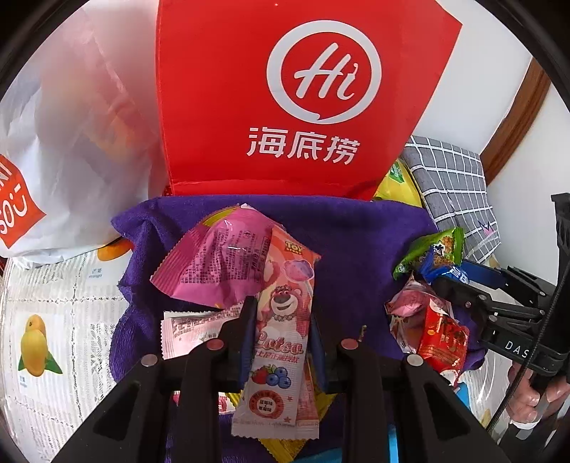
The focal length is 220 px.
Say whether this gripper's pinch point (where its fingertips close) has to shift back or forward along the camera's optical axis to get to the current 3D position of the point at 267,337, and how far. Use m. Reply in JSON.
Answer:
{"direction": "back", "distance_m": 0.035}

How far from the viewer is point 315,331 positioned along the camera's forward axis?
0.09 metres

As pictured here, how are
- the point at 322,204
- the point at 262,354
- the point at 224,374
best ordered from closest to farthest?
the point at 224,374
the point at 262,354
the point at 322,204

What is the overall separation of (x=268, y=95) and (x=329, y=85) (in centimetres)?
4.4

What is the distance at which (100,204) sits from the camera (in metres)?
0.13

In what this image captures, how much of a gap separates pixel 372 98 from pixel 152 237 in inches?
8.12

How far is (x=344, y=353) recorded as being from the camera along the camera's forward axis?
0.07m

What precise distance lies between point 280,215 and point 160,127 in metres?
0.13

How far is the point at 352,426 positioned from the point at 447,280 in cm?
15.1

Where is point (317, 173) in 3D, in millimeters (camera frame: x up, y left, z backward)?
(68, -34, -192)

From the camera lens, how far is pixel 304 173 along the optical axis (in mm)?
189

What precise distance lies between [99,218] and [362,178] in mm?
252

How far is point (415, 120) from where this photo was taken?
153mm

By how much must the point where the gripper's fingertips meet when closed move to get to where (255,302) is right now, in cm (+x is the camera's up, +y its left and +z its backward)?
(0.7, 1.3, 2.3)

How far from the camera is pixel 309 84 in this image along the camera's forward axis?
0.386 ft

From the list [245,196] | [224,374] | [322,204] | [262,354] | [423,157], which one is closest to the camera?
[224,374]

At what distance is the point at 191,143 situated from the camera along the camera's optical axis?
0.463 feet

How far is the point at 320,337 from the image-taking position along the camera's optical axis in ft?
0.27

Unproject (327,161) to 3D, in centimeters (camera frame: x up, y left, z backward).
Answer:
(7.7, -4.1, -18.2)

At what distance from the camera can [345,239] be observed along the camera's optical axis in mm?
229

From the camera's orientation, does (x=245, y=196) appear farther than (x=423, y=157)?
No

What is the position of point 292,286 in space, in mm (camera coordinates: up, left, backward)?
(-20, -6, -115)

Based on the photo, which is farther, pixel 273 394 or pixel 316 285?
pixel 316 285

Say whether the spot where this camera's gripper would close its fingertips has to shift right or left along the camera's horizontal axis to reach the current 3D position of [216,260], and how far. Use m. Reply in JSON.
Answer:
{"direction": "left", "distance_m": 0.039}

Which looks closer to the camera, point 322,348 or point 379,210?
point 322,348

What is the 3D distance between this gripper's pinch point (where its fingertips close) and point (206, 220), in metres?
0.08

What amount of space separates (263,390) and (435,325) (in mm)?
136
